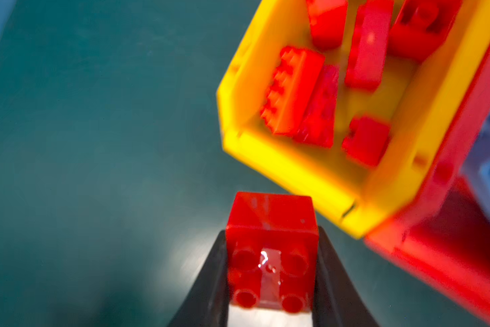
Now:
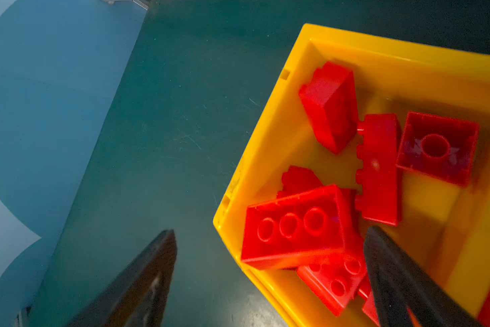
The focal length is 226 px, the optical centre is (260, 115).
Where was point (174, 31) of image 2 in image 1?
out of view
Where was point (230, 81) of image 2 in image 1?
out of view
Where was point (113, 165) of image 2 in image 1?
[33, 81]
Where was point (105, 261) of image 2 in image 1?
[41, 195]
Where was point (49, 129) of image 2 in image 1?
out of view
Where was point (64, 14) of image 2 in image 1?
out of view
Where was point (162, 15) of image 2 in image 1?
out of view
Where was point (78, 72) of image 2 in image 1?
out of view
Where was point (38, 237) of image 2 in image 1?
out of view
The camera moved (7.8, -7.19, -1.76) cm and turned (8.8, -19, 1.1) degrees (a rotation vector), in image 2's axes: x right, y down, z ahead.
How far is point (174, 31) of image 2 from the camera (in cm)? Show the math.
Match in image 1: out of view, so can't triangulate
Depth by eye ≈ 41.5 cm
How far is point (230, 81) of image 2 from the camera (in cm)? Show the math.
Match in image 1: out of view, so can't triangulate
Depth by eye ≈ 29.4 cm
